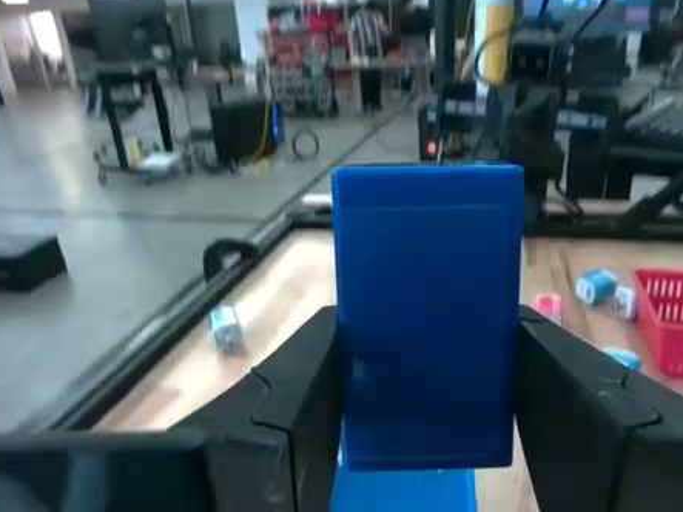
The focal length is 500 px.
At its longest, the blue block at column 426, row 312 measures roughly 60 millimeters.
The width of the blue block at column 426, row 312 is 33 millimeters.
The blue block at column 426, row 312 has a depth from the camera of 92 millimeters.
